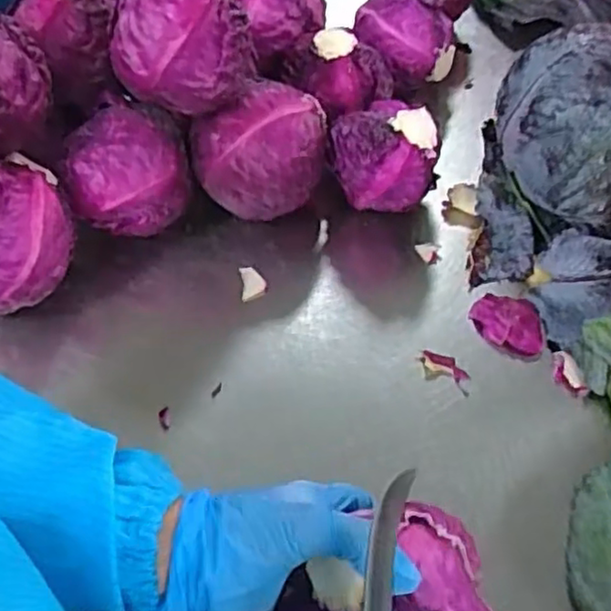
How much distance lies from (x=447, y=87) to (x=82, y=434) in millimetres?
574

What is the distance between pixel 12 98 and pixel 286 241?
0.259 meters

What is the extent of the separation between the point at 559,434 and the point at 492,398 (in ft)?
0.171

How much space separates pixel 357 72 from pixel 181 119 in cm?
18.5

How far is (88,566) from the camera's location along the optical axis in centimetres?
30.6

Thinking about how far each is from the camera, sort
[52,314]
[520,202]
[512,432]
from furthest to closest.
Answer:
1. [520,202]
2. [52,314]
3. [512,432]

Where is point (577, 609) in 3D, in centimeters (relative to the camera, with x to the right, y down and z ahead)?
(16.7, 18.6, 42.5)

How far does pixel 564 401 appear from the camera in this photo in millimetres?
516

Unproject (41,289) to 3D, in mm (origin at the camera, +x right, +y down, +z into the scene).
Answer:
(-207, -13, 519)

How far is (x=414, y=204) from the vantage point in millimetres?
605

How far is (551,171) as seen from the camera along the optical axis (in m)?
0.566

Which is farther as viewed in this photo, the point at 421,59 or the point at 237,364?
the point at 421,59

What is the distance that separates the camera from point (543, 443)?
0.493 metres

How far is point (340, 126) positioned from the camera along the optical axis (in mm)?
569

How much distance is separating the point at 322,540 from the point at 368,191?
331 mm

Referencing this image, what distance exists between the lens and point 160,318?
560mm

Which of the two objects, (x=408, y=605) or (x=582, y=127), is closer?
(x=408, y=605)

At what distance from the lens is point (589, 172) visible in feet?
1.782

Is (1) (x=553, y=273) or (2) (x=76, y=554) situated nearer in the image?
(2) (x=76, y=554)

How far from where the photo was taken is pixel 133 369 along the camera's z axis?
52.4 centimetres

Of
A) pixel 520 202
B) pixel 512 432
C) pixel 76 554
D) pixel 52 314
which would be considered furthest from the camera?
pixel 520 202

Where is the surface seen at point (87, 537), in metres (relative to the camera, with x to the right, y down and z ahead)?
(-0.099, 0.105, 0.305)

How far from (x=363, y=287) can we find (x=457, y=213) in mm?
123
